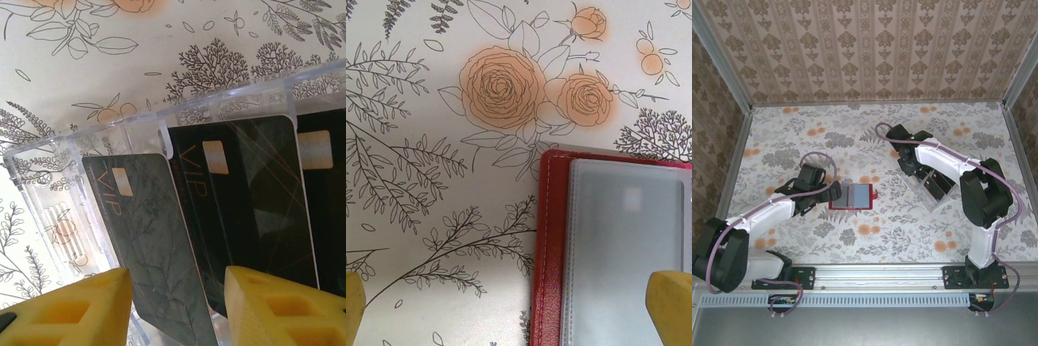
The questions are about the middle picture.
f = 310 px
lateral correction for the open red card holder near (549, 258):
right
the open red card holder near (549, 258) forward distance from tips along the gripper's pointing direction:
1.5 in
